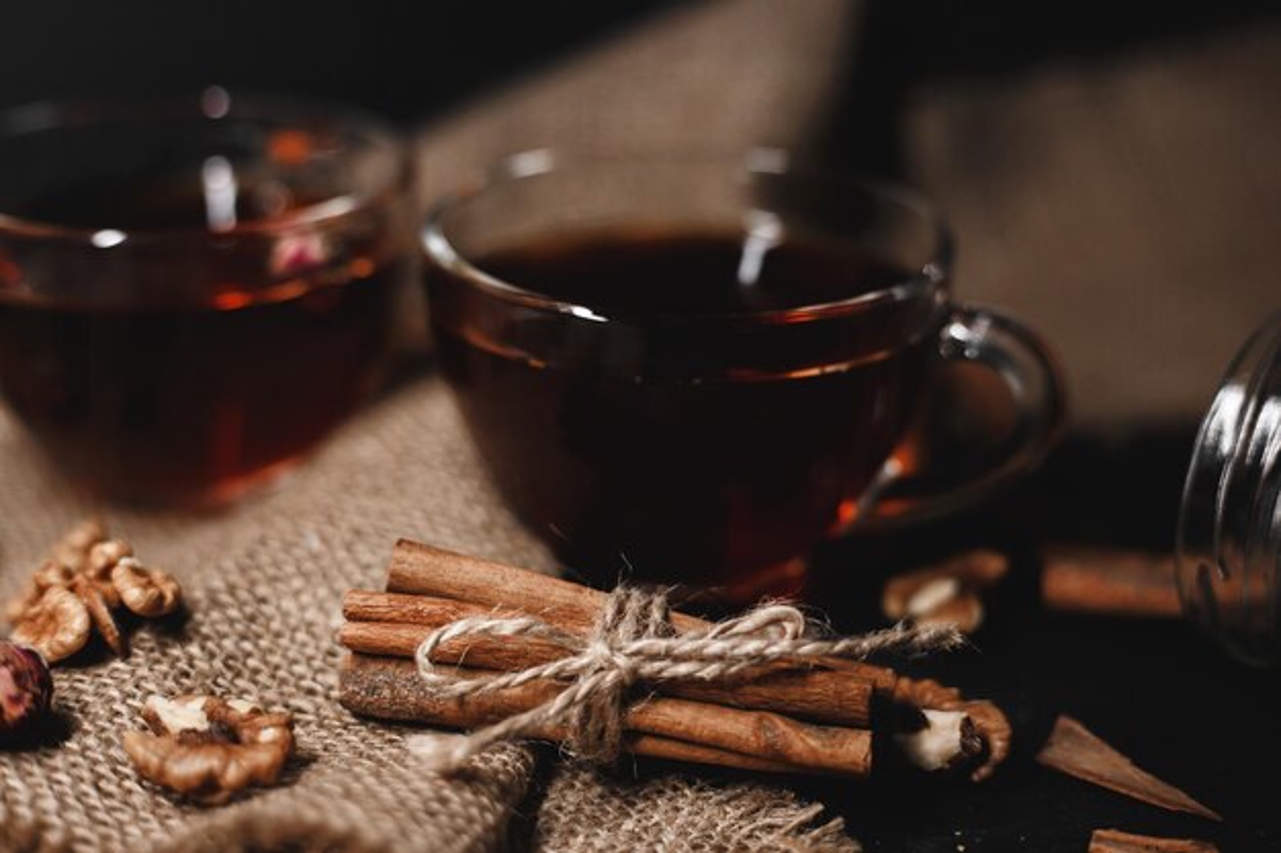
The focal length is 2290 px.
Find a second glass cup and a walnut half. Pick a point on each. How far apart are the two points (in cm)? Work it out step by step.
Second glass cup: at (707, 358), depth: about 37.2 cm
Walnut half: at (209, 745), depth: about 35.4 cm
Offset across the image: about 9.8 cm
Depth offset = 37.2 - 35.4 = 1.8 cm
Total distance = sqrt(offset across the image^2 + depth offset^2) = sqrt(9.8^2 + 1.8^2) = 10.0 cm
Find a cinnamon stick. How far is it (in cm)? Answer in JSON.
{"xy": [643, 716], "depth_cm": 36.7}
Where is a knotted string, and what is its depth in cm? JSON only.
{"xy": [637, 661], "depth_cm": 36.1}
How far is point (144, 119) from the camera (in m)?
0.512
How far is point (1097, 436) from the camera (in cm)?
51.1
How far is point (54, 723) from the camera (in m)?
0.366
